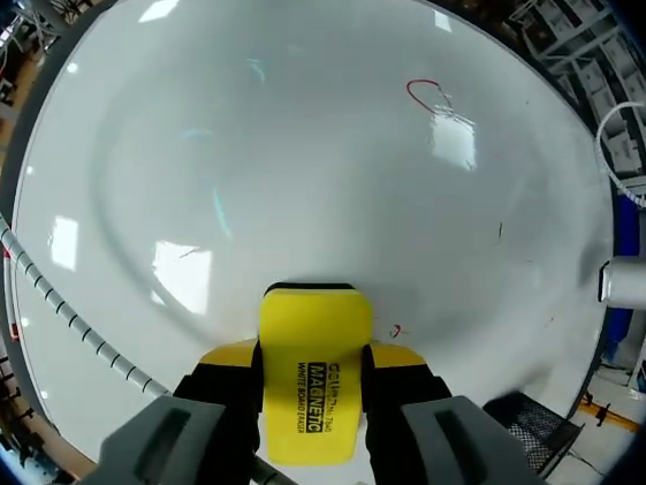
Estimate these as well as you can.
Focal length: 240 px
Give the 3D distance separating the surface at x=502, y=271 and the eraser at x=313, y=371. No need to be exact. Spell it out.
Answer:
fifteen centimetres
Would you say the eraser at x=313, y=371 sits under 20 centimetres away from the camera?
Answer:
yes
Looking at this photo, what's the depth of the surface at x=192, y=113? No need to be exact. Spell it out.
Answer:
twelve centimetres
